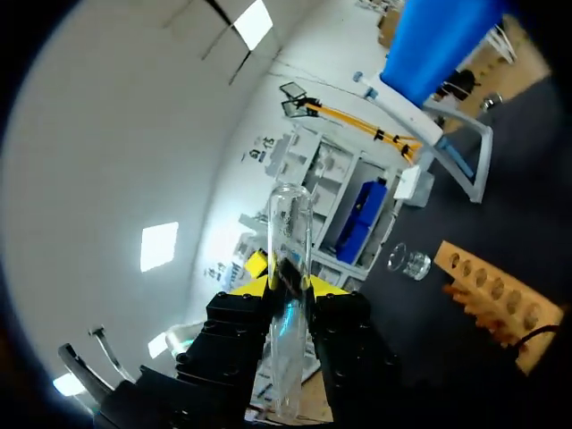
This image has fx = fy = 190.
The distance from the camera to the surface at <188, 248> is 266 centimetres.
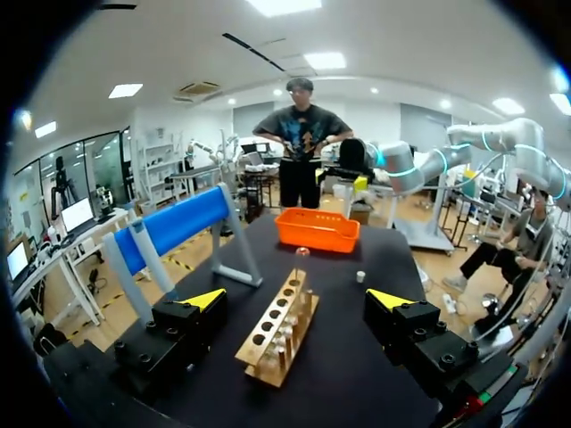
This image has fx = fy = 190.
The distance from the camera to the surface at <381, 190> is 166 centimetres.
